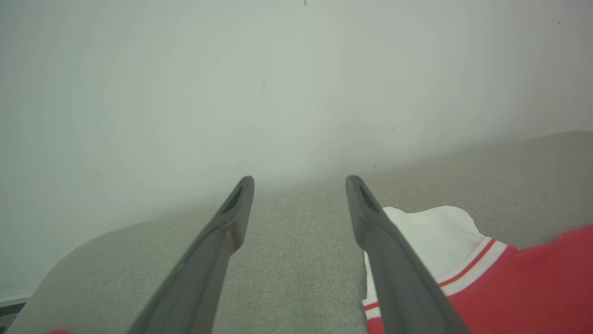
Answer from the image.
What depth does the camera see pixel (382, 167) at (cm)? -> About 54.9 cm from the camera.
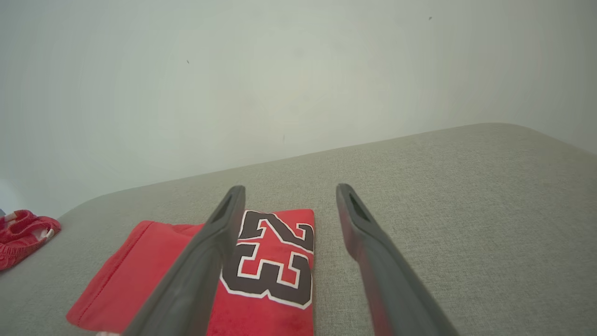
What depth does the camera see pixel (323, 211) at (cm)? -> About 28.1 cm from the camera.
